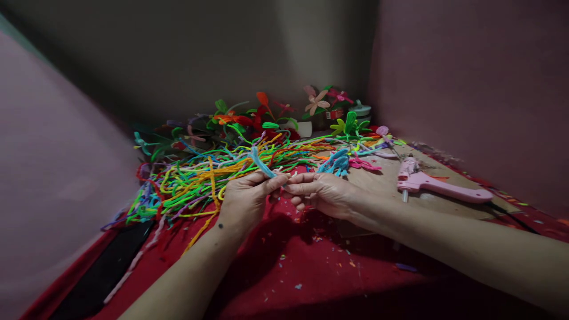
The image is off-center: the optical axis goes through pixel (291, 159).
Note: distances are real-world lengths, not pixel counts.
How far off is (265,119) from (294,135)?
128mm

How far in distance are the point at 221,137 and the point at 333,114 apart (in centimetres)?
38.5

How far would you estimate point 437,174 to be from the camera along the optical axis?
0.900 feet

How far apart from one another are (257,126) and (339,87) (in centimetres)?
33.6

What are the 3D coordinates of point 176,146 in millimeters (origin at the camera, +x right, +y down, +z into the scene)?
(-376, -57, 459)

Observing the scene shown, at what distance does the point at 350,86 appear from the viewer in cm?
48.5

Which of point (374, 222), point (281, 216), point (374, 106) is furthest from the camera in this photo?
point (374, 106)

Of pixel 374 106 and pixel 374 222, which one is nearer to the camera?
pixel 374 222

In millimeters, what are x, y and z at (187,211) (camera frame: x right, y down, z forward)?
(-235, 155, 317)

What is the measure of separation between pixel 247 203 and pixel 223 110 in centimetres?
41.1

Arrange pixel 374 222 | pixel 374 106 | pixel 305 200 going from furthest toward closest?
pixel 374 106, pixel 305 200, pixel 374 222

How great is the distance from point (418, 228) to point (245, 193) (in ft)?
0.65

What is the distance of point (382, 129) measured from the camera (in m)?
0.40

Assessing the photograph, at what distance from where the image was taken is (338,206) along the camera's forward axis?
7.14 inches

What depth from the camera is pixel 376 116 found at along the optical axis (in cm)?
43.6

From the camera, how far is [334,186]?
185 millimetres

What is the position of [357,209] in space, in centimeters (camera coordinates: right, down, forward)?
(8.0, 8.0, 17.1)

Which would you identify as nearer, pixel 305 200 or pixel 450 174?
pixel 305 200

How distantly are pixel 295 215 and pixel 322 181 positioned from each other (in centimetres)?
11.9

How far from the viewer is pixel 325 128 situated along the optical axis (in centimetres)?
55.2

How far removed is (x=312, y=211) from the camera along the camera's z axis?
261 mm

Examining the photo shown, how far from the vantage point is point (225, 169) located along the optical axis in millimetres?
363

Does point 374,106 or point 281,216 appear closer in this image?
point 281,216
